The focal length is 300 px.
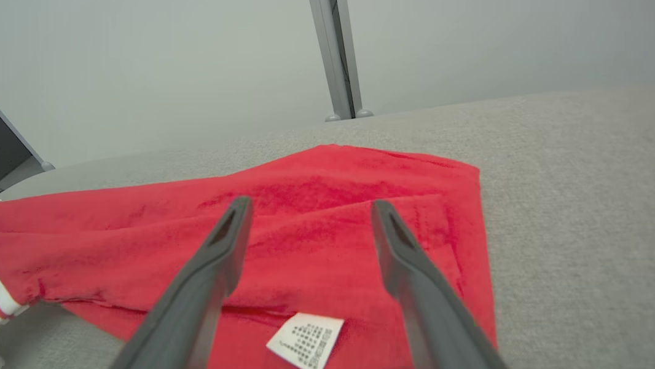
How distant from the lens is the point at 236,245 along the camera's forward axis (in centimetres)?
8.5

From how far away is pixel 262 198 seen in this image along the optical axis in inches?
9.20

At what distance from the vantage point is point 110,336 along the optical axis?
0.19m

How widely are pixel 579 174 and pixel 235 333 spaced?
0.828 ft

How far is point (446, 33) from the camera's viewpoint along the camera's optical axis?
1.818 feet

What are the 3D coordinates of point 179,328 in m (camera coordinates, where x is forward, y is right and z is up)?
(0.060, -0.031, -0.030)

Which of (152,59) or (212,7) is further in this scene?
(152,59)

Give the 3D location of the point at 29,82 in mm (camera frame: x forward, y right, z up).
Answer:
(747, -799, 275)

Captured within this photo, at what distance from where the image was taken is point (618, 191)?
0.649 ft

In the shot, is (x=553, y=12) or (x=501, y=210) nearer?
(x=501, y=210)

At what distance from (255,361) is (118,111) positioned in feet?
2.80

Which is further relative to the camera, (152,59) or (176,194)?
(152,59)

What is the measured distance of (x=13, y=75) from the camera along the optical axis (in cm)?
74.1

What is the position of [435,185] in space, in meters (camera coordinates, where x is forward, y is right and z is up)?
(0.209, 0.073, 0.000)

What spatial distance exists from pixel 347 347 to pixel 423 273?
87mm

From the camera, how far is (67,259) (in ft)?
0.66

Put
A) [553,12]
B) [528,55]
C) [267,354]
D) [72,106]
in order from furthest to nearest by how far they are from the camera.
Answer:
1. [72,106]
2. [528,55]
3. [553,12]
4. [267,354]

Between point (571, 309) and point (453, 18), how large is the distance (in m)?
0.54

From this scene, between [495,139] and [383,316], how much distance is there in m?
0.20

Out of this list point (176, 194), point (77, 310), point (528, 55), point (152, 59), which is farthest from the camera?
point (152, 59)

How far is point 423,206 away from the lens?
0.636 feet

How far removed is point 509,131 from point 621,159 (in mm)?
84

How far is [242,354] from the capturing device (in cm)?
15.3
